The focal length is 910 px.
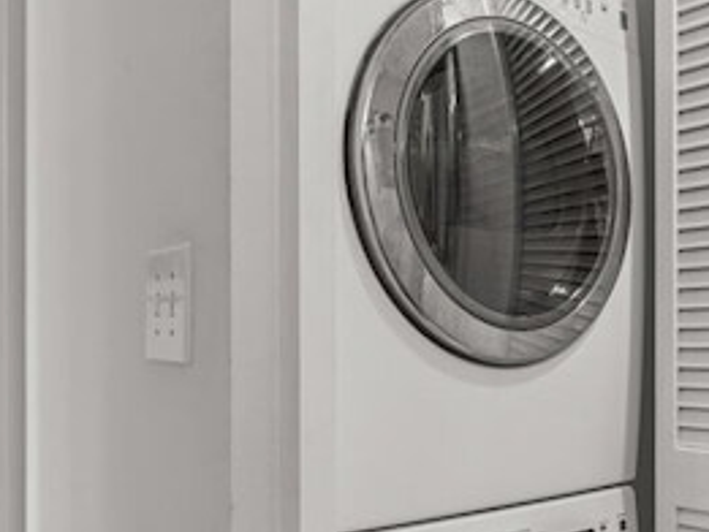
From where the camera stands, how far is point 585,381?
1.28m

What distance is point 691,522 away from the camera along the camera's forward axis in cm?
125

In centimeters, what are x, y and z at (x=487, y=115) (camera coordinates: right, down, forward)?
(18, -19, 120)

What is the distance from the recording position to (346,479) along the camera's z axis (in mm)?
1013

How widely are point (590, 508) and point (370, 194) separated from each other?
583mm

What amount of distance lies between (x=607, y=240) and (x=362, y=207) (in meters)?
0.47

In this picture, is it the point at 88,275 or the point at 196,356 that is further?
the point at 88,275

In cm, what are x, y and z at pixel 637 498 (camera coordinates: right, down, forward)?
(48, 39, 148)

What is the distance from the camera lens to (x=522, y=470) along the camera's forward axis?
1.19m

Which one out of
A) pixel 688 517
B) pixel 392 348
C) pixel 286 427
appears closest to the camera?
pixel 286 427

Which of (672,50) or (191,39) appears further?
(672,50)

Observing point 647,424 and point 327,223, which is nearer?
point 327,223

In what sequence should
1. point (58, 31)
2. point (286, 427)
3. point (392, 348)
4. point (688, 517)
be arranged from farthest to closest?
point (58, 31), point (688, 517), point (392, 348), point (286, 427)

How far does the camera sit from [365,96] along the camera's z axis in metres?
1.05

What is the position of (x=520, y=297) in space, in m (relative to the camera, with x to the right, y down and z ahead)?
(0.22, 0.04, 1.21)

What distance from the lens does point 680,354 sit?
1295mm

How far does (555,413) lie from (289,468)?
1.67 feet

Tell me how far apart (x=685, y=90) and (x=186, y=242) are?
30.3 inches

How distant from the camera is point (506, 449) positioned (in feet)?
3.85

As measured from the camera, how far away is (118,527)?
120cm

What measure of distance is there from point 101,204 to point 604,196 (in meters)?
0.71

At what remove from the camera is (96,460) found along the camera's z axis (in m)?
1.30

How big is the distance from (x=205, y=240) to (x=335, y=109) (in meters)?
0.19
